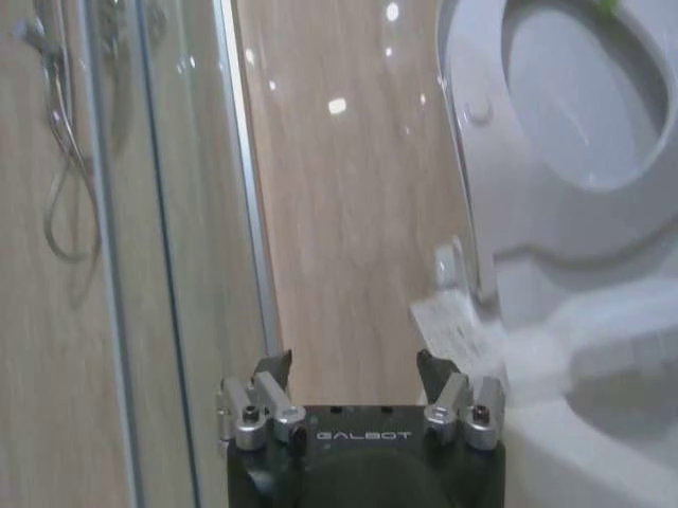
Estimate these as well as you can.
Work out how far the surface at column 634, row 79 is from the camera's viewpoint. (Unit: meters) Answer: 0.51 meters
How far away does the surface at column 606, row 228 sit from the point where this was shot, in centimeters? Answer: 46 centimeters
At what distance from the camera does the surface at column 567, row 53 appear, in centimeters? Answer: 56 centimeters
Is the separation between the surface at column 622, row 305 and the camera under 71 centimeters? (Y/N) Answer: Y
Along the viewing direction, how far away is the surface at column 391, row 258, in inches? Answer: 33 inches
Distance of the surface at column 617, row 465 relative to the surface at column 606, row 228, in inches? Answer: 11 inches
